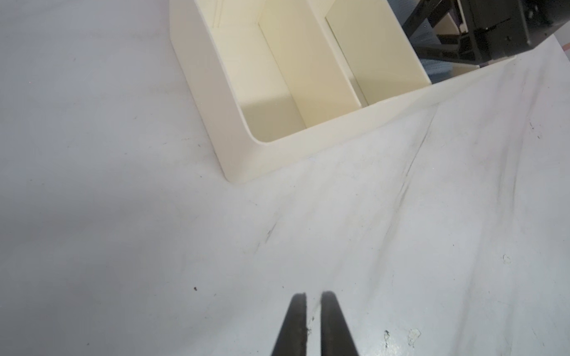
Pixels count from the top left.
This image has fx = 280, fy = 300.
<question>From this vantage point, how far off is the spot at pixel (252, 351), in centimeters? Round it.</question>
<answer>17 cm</answer>
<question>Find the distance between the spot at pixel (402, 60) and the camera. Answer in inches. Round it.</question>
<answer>8 in</answer>
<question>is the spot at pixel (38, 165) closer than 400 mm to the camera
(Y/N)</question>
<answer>Y</answer>
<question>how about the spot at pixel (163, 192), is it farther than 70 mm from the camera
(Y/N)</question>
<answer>Y</answer>
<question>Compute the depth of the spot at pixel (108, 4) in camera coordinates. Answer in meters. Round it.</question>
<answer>0.19 m</answer>
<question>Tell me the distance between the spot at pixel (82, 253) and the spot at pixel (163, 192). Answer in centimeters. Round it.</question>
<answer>4 cm</answer>
